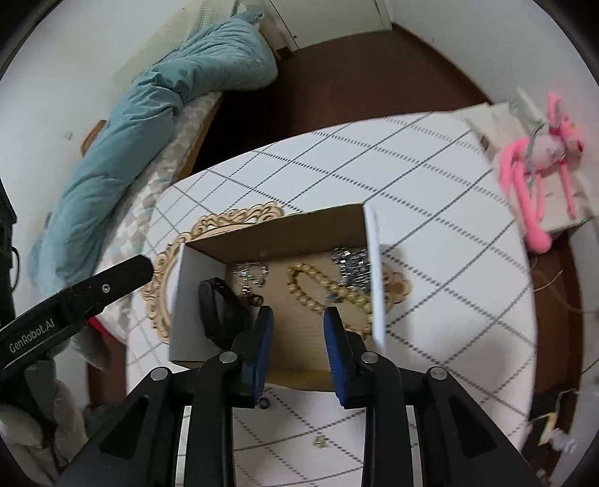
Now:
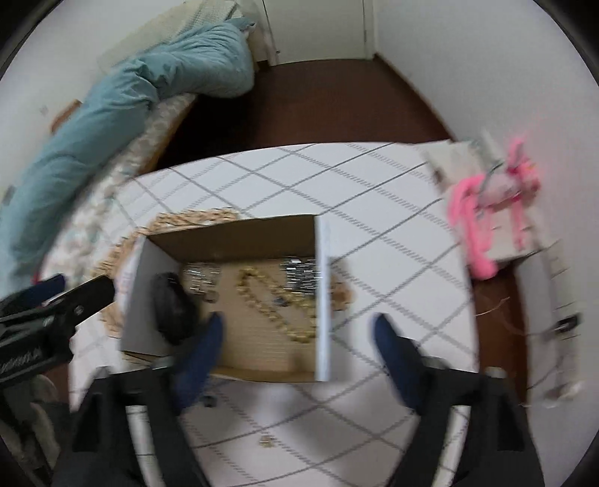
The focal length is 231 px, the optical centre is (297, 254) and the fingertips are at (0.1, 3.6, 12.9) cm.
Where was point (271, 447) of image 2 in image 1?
[324, 447]
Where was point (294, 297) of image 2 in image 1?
[348, 292]
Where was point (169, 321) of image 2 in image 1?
[218, 326]
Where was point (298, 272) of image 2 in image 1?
[349, 264]
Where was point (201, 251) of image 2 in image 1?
[247, 251]
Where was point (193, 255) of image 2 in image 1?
[239, 256]
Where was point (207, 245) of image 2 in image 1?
[253, 244]
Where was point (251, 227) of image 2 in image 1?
[297, 222]
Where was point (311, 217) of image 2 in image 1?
[359, 207]
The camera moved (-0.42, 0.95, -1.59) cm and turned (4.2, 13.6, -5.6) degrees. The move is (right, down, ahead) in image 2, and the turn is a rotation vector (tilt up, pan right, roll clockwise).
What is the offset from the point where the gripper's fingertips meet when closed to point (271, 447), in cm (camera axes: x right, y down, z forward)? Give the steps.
Match in image 1: (324, 447)
Lens distortion: too large to triangulate
Depth by eye ≈ 16.3 cm
Right of the camera ≈ -2.5 cm
Down from the camera ≈ 18.4 cm
Offset = (right, down, depth) − fingertips = (-2.5, 18.4, 16.3) − (0.1, 3.6, 12.9) = (-2.6, 14.8, 3.4) cm
If I closed now, would that point be between the fingertips? no
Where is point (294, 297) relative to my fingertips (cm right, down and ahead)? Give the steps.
Match in image 1: (348, 292)
Lens distortion: small
Without the rotation = (348, 292) rotated by (-4.2, -13.6, 5.6) degrees = (288, 311)
Parallax in y = 311 − 297 = 14 px
Pixels from centre = 311 − 254 = 57 px
Depth = (focal length × move down − pixels from centre × move ahead) ÷ parallax = (231 × 0.95 − 57 × (-1.59)) ÷ 14 = (219.45 − (-90.63)) ÷ 14 = 310.08 ÷ 14 = 22.1 cm
Right of the camera = (x − centre x) × depth ÷ focal length = (294 − 297) × 22.1 ÷ 231 = -0.3 cm
Down from the camera = (y − centre y) × depth ÷ focal length = (297 − 254) × 22.1 ÷ 231 = 4.1 cm
Offset = (right, down, depth) − fingertips = (-0.3, 4.1, 22.1) − (0.1, 3.6, 12.9) = (-0.4, 0.5, 9.2) cm
If I closed now, would that point be between the fingertips? no
